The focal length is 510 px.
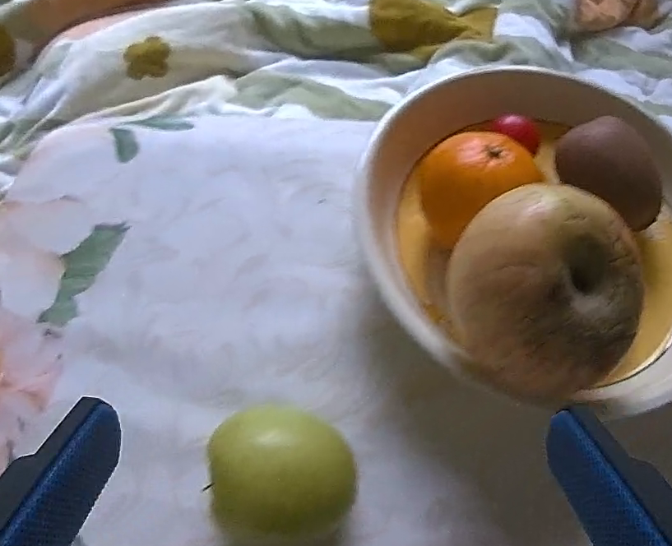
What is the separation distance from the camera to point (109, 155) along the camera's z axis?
29.3 centimetres

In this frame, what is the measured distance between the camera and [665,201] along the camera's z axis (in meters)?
0.243

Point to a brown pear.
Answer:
(545,290)

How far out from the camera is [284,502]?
0.490ft

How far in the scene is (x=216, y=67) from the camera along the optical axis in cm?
60.5

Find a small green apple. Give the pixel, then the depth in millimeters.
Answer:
(282, 469), 153 millimeters

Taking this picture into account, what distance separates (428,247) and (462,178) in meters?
0.047

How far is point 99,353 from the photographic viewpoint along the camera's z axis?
226mm

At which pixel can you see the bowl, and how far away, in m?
(377, 216), 0.223 m

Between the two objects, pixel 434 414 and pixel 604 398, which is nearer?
pixel 604 398

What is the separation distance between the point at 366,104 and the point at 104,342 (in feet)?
1.405

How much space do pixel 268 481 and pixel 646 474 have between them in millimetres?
112

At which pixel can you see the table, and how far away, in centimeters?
(192, 266), 24.8 centimeters

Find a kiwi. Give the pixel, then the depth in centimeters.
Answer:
(609, 171), 21.4 centimeters

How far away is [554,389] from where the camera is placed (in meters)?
0.152

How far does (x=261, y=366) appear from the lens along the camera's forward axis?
0.220m

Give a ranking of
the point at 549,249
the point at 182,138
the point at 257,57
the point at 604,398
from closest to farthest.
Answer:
the point at 549,249 < the point at 604,398 < the point at 182,138 < the point at 257,57

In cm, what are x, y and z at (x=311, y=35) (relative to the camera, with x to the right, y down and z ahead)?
(-3.2, -30.9, 61.0)

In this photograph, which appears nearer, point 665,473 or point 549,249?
point 549,249

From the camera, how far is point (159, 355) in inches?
8.83

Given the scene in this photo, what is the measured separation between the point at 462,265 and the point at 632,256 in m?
0.060

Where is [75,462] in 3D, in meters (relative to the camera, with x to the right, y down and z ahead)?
(-0.052, 0.038, 0.086)
